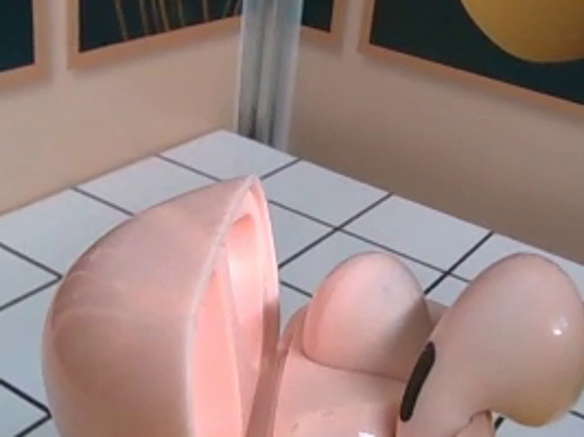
### Guess how far the lid near 154,350 is from the lens. I need it in millimeters.
about 80 millimetres

### Estimate the distance from the camera to the spot at pixel 405,221. I need it in millimeters.
about 733 millimetres

### What depth does the camera see the spot at pixel 335,110 at (millimeters)?
about 864 millimetres

### Pick the farther one: the spot at pixel 117,387 or the spot at pixel 561,239.
the spot at pixel 561,239

### Using depth, how far is the lid near 154,350 from the spot at pixel 90,376 (millimeters)?
about 7 millimetres

### When you look at this picture and think about how far things are from the camera, which would you say is nearer, the spot at pixel 49,258 or the spot at pixel 270,145?
the spot at pixel 49,258

### How far is the spot at pixel 90,376 from where the picture was taken (millimeters)?
about 82 millimetres

### dist the spot at pixel 335,110 to the spot at pixel 117,387 (millimeters)?
about 795 millimetres

